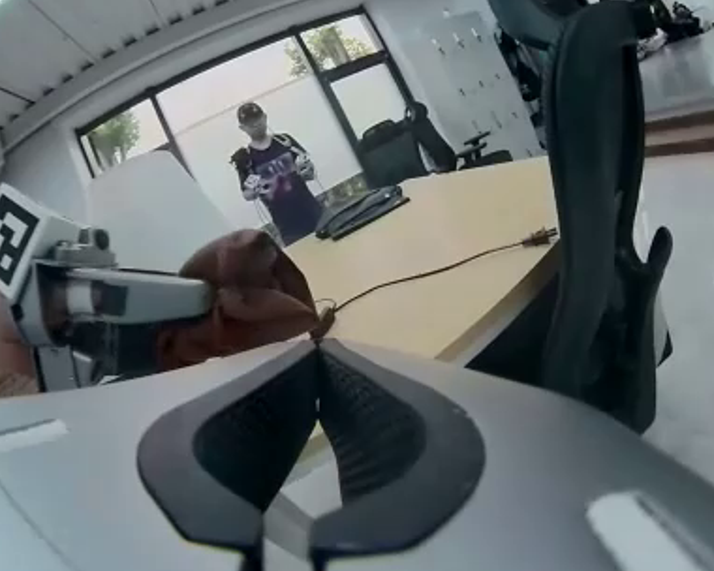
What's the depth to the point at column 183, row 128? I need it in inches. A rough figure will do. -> 86 inches
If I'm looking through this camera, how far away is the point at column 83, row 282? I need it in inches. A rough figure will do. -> 5 inches
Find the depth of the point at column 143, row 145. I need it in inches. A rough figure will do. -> 83 inches
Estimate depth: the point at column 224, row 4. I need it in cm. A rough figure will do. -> 157 centimeters
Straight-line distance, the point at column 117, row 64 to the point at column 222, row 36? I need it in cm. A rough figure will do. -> 105 centimeters
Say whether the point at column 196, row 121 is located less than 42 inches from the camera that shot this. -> no
